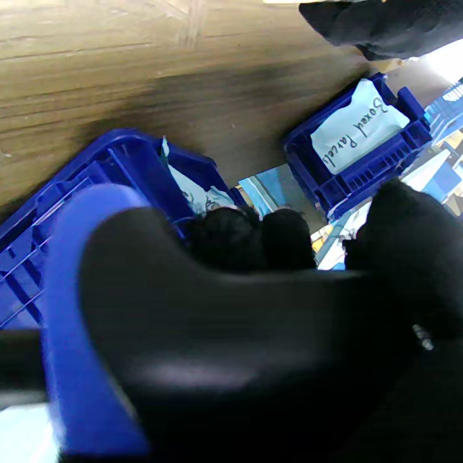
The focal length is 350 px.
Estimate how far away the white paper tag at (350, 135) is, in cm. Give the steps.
Actual span ≈ 12.2 cm
Edges: (324, 163), (383, 102)
Apparent span = √((383 - 324)² + (163 - 102)²) = 85 px
Distance from the camera = focal length × actual span / apparent span = 350 × 12.2 / 85 = 50.2 cm
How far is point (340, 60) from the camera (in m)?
0.47
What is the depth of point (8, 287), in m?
0.28
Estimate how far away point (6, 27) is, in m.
0.19
